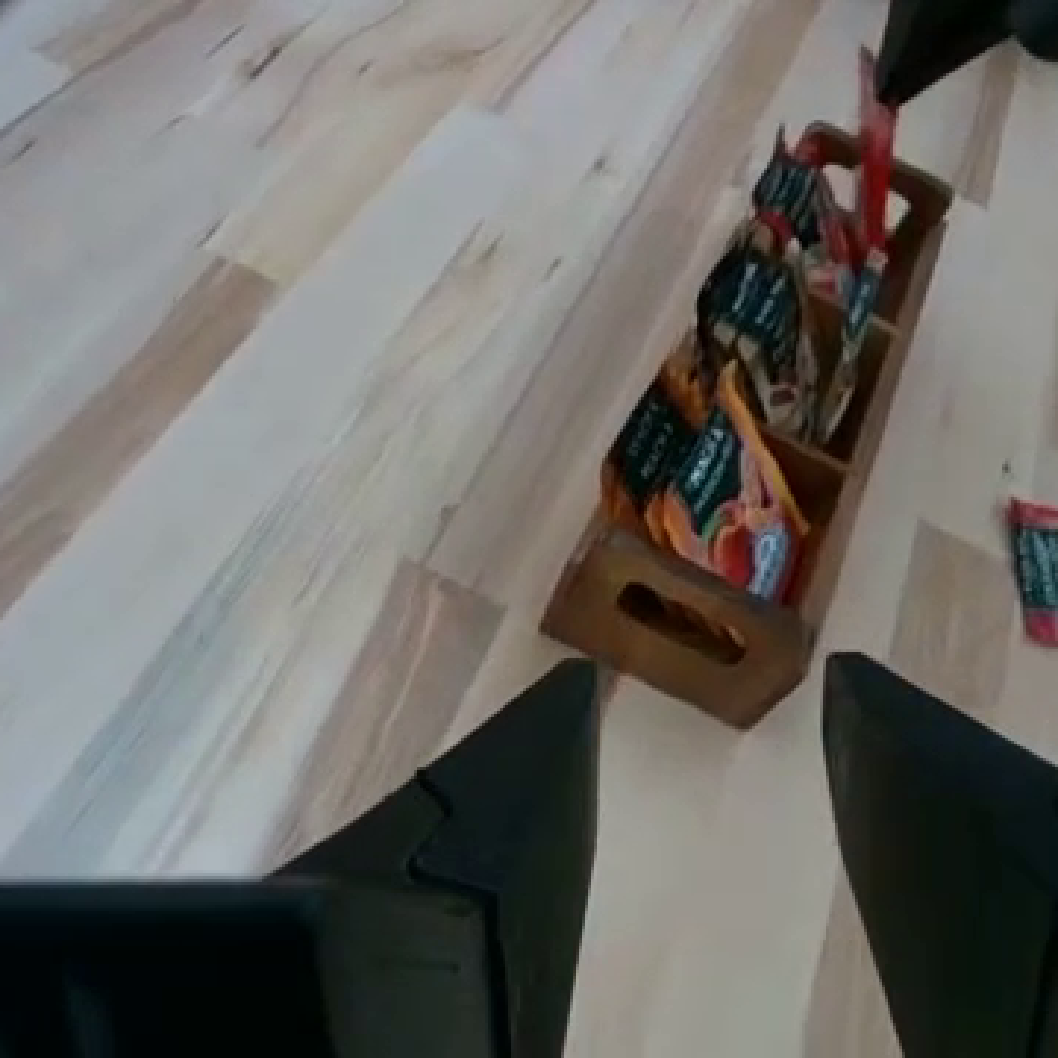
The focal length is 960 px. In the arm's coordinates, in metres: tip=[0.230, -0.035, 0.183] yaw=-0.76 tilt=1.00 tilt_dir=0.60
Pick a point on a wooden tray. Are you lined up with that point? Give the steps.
Wooden tray: at (733, 674)
Going straight down, the gripper lands at: (454, 993)
Gap right in the image ≈ 0.071 m
Gap up in the image ≈ 0.089 m
Image right, in the arm's axes = (cos(yaw), sin(yaw)) = (cos(-0.76), sin(-0.76)) = (0.725, -0.689)
Image up, in the arm's axes = (-sin(yaw), cos(yaw)) = (0.689, 0.725)
Move = gap right × image right + gap up × image up = 0.071 × (0.725, -0.689) + 0.089 × (0.689, 0.725) = (0.113, 0.016) m
New position = tip + move = (0.230, -0.035) + (0.113, 0.016) = (0.343, -0.019) m
Length of the move = √(0.113² + 0.016²) = 0.114 m
Lined up (within 0.02 m)? 0.114 ≥ 0.02, so no
